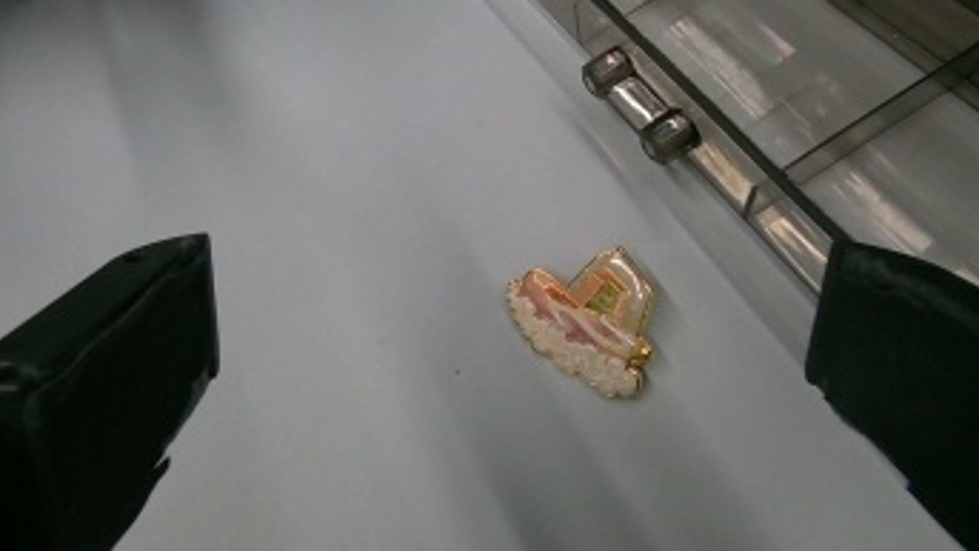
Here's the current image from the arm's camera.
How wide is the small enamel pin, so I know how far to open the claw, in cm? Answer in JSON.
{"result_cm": 2.8}
